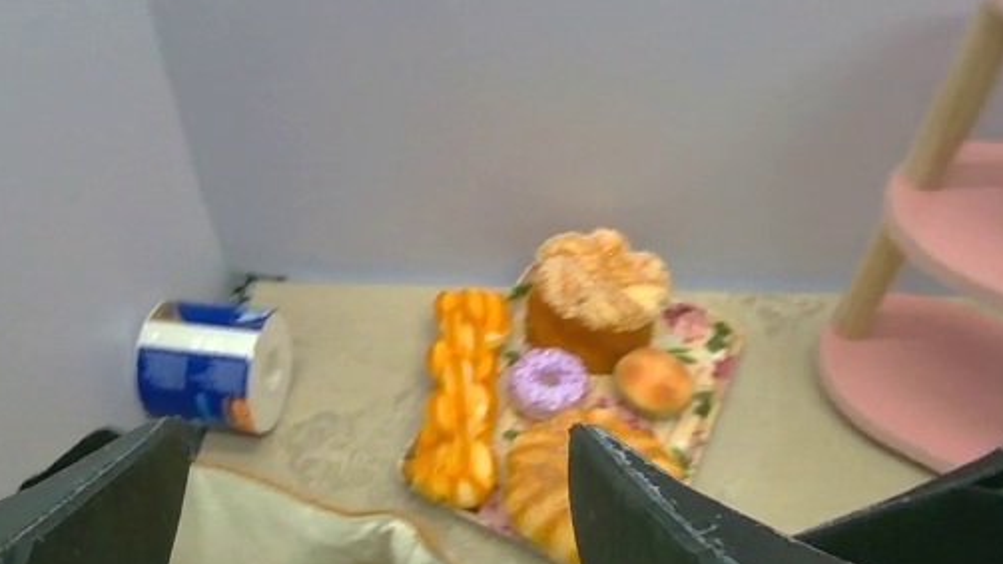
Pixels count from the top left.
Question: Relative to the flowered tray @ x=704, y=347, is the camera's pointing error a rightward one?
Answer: no

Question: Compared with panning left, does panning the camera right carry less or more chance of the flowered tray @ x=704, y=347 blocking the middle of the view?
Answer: more

